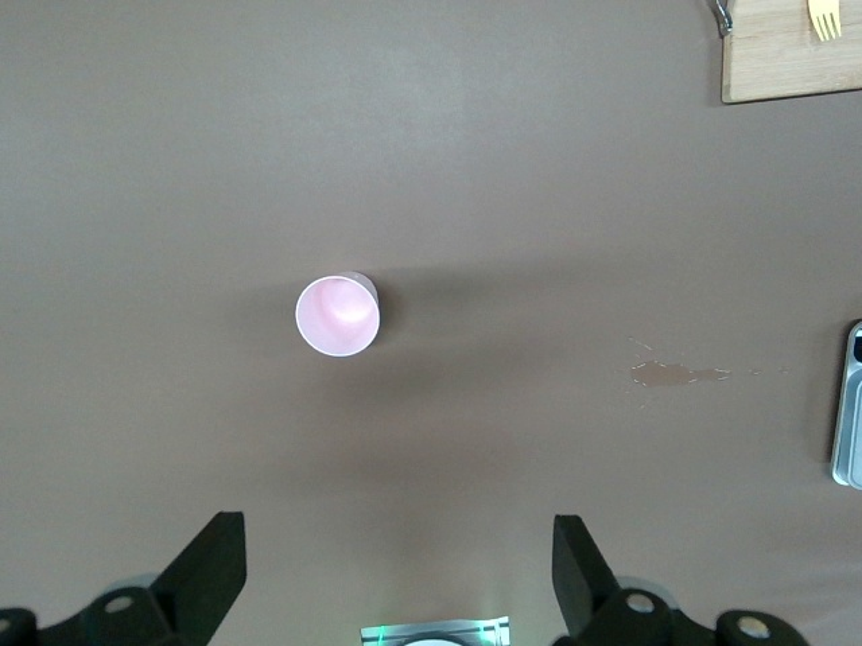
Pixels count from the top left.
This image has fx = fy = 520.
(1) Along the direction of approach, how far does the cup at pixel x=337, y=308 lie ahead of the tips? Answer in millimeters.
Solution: About 381 mm.
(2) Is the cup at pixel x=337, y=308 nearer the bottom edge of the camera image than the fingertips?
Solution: No.
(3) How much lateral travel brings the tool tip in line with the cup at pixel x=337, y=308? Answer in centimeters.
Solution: Left 9.1 cm.
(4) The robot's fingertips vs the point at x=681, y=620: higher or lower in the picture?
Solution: Higher.
